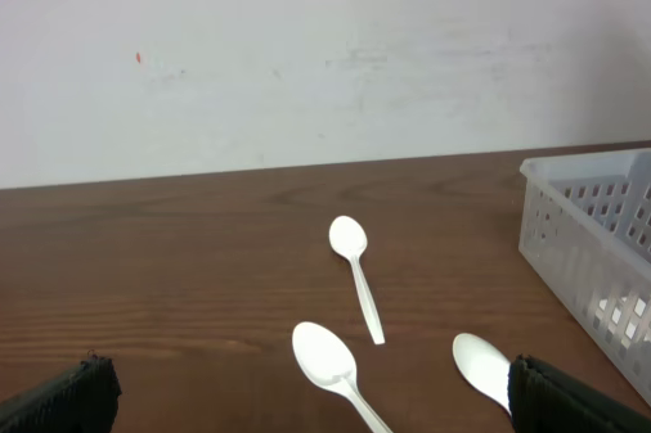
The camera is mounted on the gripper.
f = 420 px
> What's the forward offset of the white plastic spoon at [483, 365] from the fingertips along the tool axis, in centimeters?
15 centimeters
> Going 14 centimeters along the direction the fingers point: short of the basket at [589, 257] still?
yes
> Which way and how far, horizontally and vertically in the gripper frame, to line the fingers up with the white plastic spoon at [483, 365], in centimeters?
right 12 centimeters and down 14 centimeters
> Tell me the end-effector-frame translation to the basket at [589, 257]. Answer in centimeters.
right 20 centimeters, down 7 centimeters and forward 19 centimeters
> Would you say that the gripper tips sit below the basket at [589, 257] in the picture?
yes
